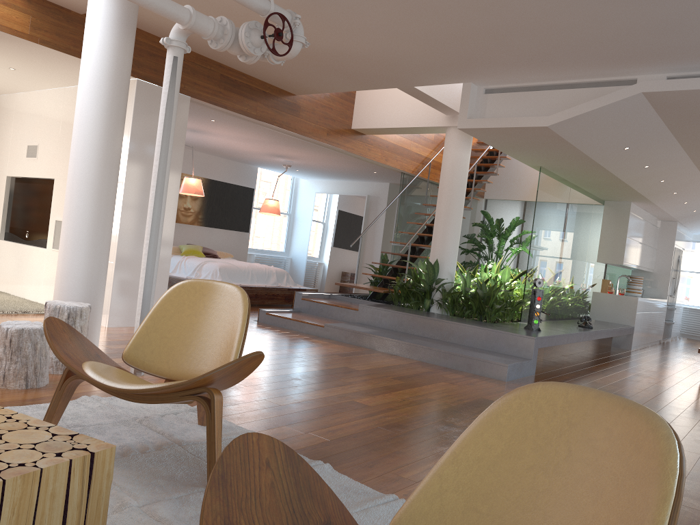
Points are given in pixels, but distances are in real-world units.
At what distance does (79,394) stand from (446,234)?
475 cm

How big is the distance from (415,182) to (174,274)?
3999 mm

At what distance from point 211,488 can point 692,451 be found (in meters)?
3.58

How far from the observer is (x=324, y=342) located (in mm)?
6213

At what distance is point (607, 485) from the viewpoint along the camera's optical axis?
112 centimetres

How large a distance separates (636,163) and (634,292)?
4.68m

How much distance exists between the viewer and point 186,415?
3.15m

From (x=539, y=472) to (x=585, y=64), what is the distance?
4.47 meters

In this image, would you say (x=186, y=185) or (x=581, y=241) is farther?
(x=581, y=241)

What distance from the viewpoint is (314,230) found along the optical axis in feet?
40.7

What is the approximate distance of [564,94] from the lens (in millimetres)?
5378

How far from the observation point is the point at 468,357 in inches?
218

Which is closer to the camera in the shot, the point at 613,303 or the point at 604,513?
the point at 604,513

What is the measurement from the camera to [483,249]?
10.1 metres

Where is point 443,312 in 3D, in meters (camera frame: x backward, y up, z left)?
(-7.06, -0.59, -1.09)

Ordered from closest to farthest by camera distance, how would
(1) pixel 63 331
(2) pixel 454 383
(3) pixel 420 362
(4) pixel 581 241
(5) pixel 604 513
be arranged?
1. (5) pixel 604 513
2. (1) pixel 63 331
3. (2) pixel 454 383
4. (3) pixel 420 362
5. (4) pixel 581 241

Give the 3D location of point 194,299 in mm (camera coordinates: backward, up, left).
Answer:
(-2931, -177, 752)

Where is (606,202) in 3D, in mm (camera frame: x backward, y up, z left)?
(-9600, 958, -4065)

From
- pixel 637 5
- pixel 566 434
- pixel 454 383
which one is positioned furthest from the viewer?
pixel 454 383

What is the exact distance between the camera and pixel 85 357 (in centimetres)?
250

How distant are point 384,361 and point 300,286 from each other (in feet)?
14.8

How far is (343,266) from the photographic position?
39.0ft

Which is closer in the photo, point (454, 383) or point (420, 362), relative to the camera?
point (454, 383)
